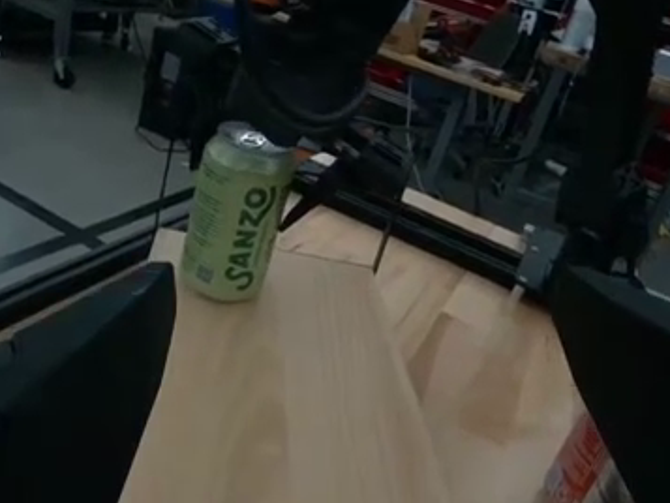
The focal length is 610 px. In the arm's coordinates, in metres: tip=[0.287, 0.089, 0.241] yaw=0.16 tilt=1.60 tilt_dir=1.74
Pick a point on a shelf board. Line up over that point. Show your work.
Shelf board: at (274, 391)
Going straight down, the gripper lands: below the picture
Error right in the picture ≈ 0.016 m
Error up in the picture ≈ 0.229 m
Picture right, in the arm's axes = (cos(yaw), sin(yaw)) = (cos(0.16), sin(0.16)) = (0.987, 0.159)
Picture up, in the arm's axes = (-sin(yaw), cos(yaw)) = (-0.159, 0.987)
Move = error right * picture right + error up * picture up = 0.016 * (0.987, 0.159) + 0.229 * (-0.159, 0.987) = (-0.021, 0.229) m
Target = tip + move = (0.287, 0.089) + (-0.021, 0.229) = (0.266, 0.318) m
Length of the move = sqrt((-0.021)^2 + 0.229^2) = 0.230 m
Lined up before the move (within 0.02 m)? 0.230 >= 0.02, so no
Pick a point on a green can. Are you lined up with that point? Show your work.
Green can: at (233, 214)
Going straight down, the gripper lands: below the picture
Error right in the picture ≈ -0.041 m
Error up in the picture ≈ 0.300 m
Picture right, in the arm's axes = (cos(yaw), sin(yaw)) = (cos(0.16), sin(0.16)) = (0.987, 0.159)
Picture up, in the arm's axes = (-sin(yaw), cos(yaw)) = (-0.159, 0.987)
Move = error right * picture right + error up * picture up = -0.041 * (0.987, 0.159) + 0.300 * (-0.159, 0.987) = (-0.088, 0.290) m
Target = tip + move = (0.287, 0.089) + (-0.088, 0.290) = (0.199, 0.379) m
Length of the move = sqrt((-0.088)^2 + 0.290^2) = 0.303 m
Lined up (within 0.02 m)? 0.303 >= 0.02, so no
